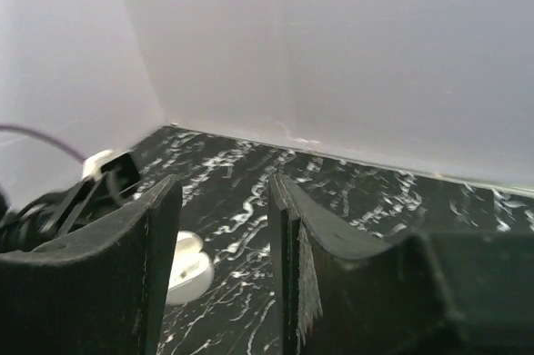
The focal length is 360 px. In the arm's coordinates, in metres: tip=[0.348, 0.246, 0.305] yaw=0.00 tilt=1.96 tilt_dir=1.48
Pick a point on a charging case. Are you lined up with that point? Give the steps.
Charging case: at (191, 273)
Spot straight below the gripper: below the picture
Gap right in the picture ≈ -0.056 m
Gap up in the picture ≈ 0.069 m
Picture right, in the arm's axes = (cos(yaw), sin(yaw)) = (cos(0.00), sin(0.00)) = (1.000, 0.000)
Picture up, in the arm's axes = (-sin(yaw), cos(yaw)) = (0.000, 1.000)
Move = gap right × picture right + gap up × picture up = -0.056 × (1.000, 0.000) + 0.069 × (0.000, 1.000) = (-0.056, 0.069) m
Target = tip + move = (0.348, 0.246) + (-0.056, 0.069) = (0.292, 0.315) m
Distance to move = √((-0.056)² + 0.069²) = 0.089 m
Lined up (within 0.02 m)? 0.089 ≥ 0.02, so no
